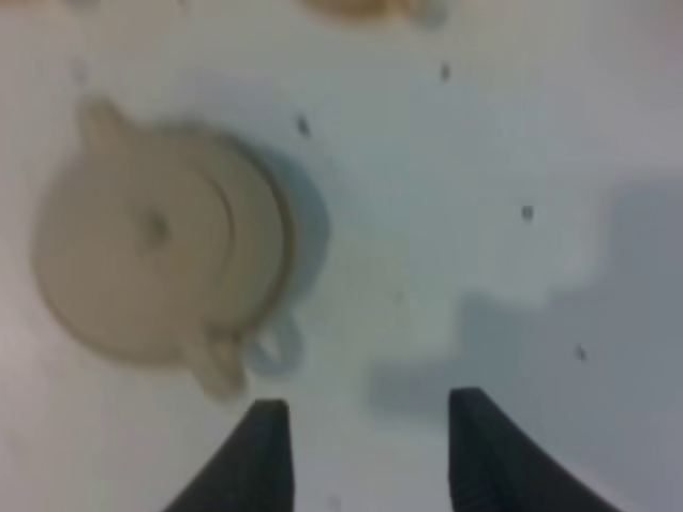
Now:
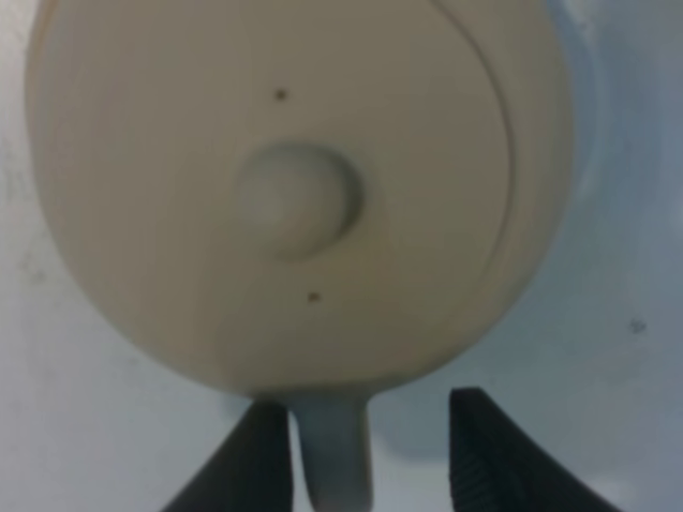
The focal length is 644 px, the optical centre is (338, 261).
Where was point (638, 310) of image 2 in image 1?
[374, 265]
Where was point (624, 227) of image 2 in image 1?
[345, 220]
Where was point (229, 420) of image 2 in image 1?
[150, 401]
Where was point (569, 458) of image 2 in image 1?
[371, 367]
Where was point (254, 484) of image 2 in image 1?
on the gripper
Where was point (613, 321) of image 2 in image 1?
[363, 275]
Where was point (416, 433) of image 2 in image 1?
[270, 378]
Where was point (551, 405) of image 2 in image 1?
[347, 336]
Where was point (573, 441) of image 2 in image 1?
[368, 355]
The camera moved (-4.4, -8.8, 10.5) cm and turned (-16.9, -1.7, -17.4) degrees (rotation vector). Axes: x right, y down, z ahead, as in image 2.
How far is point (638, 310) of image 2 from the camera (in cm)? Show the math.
Match in image 1: (374, 265)
Lens distortion: small
Without the rotation = (374, 265) rotated by (16.9, 1.7, 17.4) degrees = (422, 87)
Shift in y = 87 - 310 = -223 px
Pixels from centre = 87 - 261 = -174 px
Depth = (focal length * move down - pixels from centre * move ahead) / shift = (644 * (-8.8) - (-174) * 10.5) / (-223) = (-5667.2 - (-1827)) / (-223) = -3840.2 / (-223) = 17.2 cm
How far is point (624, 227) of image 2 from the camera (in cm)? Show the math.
Match in image 1: (345, 220)
Lens distortion: small
Without the rotation = (345, 220) rotated by (16.9, 1.7, 17.4) degrees = (408, 30)
Shift in x = 408 - 624 = -216 px
Pixels from centre = 408 - 338 = 70 px
Depth = (focal length * move right - pixels from centre * move ahead) / shift = (644 * (-4.4) - 70 * 10.5) / (-216) = (-2833.6 - 735) / (-216) = -3568.6 / (-216) = 16.5 cm
